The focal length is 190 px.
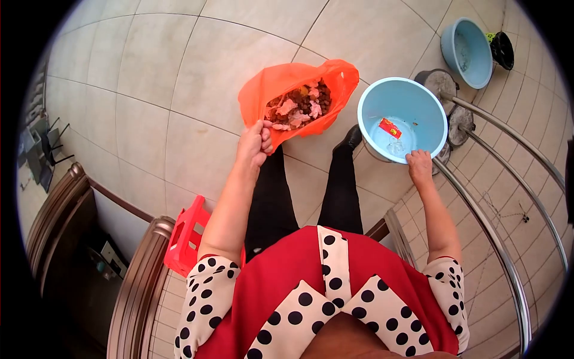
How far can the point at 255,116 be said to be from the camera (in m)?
0.424

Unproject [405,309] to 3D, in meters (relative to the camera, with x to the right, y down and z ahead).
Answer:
(0.125, 0.149, 0.148)

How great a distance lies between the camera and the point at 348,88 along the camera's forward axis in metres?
0.632

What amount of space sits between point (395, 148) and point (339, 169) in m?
0.304

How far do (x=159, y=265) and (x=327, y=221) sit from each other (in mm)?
1498

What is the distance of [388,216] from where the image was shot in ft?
4.778

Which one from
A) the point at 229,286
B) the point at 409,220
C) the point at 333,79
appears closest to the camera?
the point at 229,286

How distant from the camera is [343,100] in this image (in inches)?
26.04

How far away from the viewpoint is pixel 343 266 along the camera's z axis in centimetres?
21.4

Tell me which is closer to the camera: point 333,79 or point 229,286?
point 229,286

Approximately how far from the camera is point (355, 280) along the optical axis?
0.668 ft

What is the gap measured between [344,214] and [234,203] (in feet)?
1.560

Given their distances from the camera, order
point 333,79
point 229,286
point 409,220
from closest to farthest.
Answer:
point 229,286, point 333,79, point 409,220

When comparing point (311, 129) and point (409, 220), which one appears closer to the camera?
point (311, 129)

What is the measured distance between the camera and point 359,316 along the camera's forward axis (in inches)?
6.13

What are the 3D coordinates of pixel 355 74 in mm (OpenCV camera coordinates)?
(210, -394, 575)

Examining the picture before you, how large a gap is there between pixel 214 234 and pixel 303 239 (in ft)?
0.561

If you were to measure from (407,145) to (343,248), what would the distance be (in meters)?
0.721

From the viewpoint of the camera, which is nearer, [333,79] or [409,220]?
[333,79]

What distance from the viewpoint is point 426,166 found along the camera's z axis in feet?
1.420

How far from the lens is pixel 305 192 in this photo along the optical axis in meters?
1.191

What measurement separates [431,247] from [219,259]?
47.4 centimetres

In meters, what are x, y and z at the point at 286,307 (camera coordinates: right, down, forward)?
(-0.013, 0.136, 0.166)
